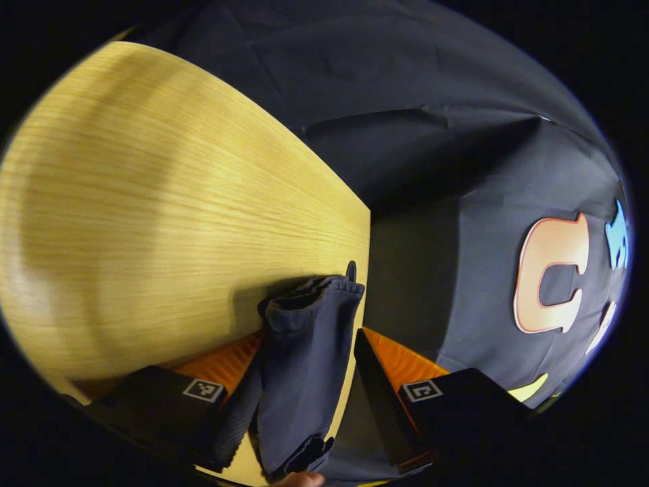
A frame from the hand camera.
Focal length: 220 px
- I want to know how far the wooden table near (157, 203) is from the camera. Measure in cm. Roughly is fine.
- 8 cm
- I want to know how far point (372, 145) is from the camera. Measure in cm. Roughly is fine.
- 45 cm
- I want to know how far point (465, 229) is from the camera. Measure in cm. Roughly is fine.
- 35 cm
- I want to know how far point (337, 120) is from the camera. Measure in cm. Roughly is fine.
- 42 cm
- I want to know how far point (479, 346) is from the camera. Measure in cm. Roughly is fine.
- 31 cm
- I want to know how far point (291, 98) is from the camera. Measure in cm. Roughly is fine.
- 37 cm
